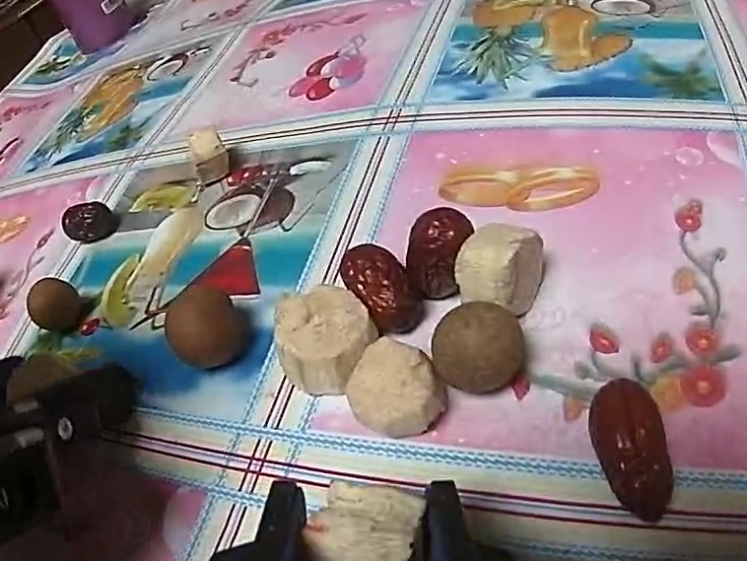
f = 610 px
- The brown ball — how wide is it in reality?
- Around 0.02 m across.
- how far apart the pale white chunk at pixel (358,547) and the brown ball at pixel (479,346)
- Just about 0.06 m.
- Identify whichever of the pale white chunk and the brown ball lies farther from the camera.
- The brown ball, by depth.
